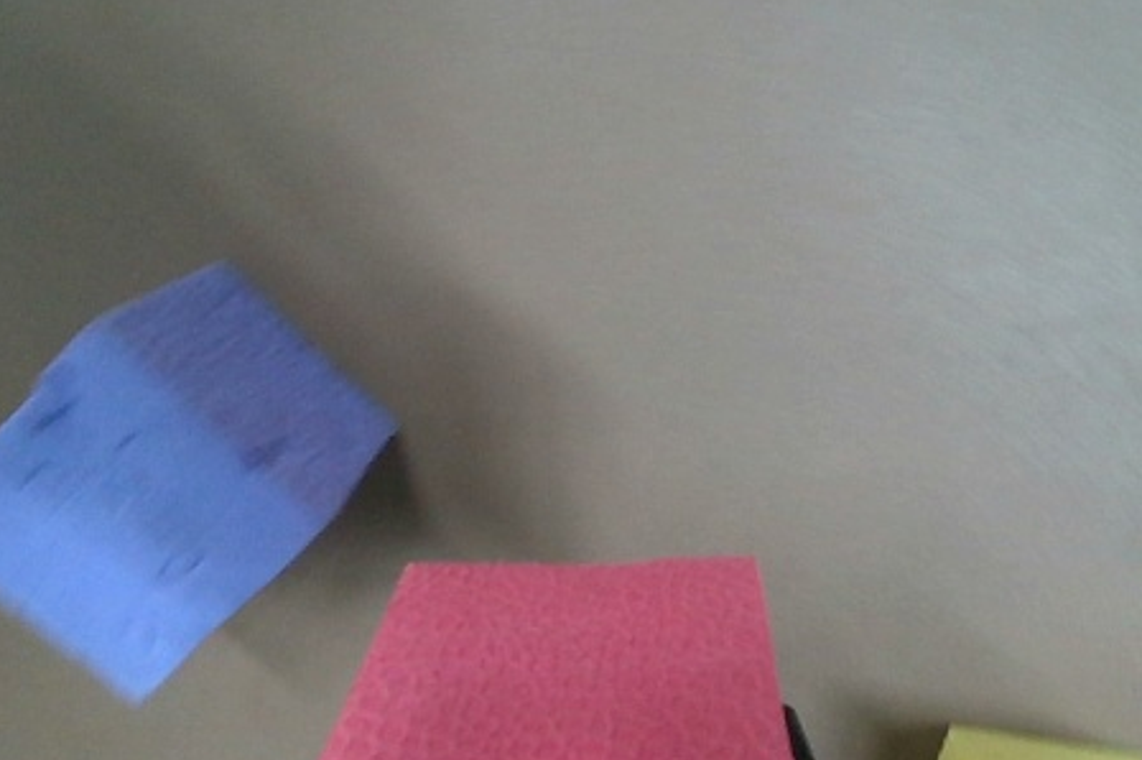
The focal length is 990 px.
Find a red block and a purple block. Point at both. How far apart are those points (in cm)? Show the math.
Red block: at (559, 751), depth ≈ 12.2 cm
Purple block: at (161, 467), depth ≈ 18.7 cm
Difference in the image plane ≈ 8.6 cm
Depth difference = 18.7 - 12.2 = 6.5 cm
Total distance = sqrt(difference in the image plane^2 + depth difference^2) = sqrt(8.6^2 + 6.5^2) = 10.8 cm
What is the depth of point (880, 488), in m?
0.258
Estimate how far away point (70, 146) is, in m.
0.230
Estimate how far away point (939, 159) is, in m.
0.231
